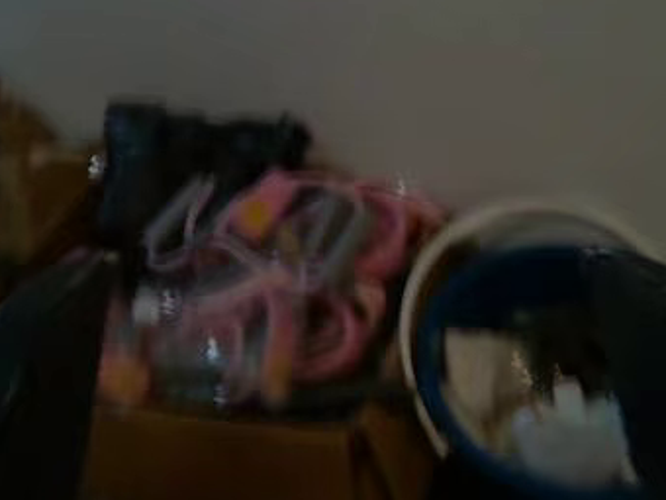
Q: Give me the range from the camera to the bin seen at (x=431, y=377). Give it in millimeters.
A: 720 millimeters.
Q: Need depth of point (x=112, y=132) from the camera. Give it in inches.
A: 37.8 inches.
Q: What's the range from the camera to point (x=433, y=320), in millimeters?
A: 760 millimeters.
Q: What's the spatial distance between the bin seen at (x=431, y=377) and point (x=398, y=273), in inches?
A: 4.6 inches.
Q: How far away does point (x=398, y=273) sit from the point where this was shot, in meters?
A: 0.792 meters.
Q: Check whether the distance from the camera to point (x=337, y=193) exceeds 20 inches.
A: Yes.
